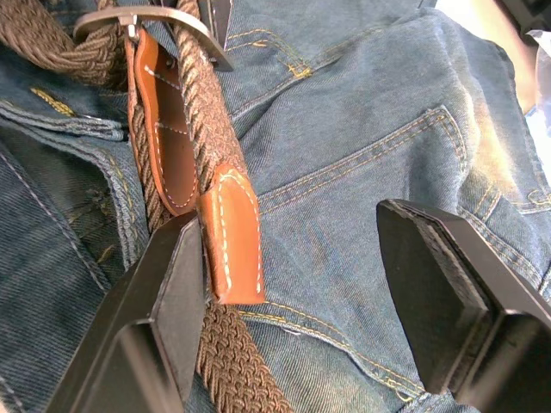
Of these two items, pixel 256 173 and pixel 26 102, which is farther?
pixel 256 173

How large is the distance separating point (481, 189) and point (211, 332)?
8.78 inches

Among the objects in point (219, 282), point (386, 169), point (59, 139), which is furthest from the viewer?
point (386, 169)

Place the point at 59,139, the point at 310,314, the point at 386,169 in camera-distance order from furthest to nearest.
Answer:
the point at 386,169 → the point at 310,314 → the point at 59,139

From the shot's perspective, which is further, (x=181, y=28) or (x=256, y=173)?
(x=256, y=173)

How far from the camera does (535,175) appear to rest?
0.34m

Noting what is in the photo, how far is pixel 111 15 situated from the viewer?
101 mm

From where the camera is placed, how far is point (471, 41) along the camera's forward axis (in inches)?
14.84

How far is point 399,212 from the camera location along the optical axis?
87 millimetres

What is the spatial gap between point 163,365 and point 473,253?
0.208ft

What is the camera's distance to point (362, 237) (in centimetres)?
20.6

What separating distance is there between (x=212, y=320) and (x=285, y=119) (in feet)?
0.43

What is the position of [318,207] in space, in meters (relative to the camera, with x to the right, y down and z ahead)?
(0.025, 0.002, 0.197)

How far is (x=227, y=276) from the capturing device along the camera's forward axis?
86 mm

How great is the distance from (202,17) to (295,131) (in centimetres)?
9.8

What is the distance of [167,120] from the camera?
10.7cm

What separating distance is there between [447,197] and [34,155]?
0.23m

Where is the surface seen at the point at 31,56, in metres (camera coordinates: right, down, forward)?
(-0.079, -0.048, 0.109)

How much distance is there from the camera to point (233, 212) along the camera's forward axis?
0.09 m

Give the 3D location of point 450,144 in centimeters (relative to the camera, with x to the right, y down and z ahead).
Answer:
(11.8, -4.0, 22.8)

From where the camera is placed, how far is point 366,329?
0.633ft

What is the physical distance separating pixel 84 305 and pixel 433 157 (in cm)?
21.5
